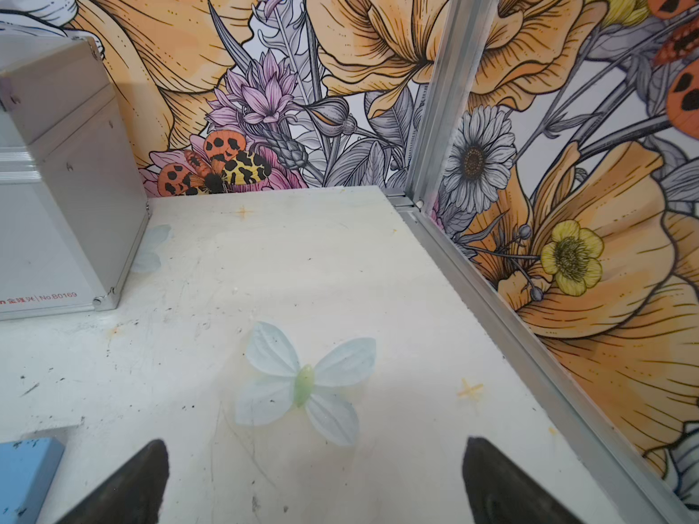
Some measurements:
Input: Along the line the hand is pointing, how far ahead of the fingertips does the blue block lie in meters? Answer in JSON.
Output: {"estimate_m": 0.029}
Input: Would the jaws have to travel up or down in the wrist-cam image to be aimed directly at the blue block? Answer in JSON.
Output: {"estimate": "down"}
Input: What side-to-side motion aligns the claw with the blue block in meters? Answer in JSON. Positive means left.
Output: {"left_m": 0.157}
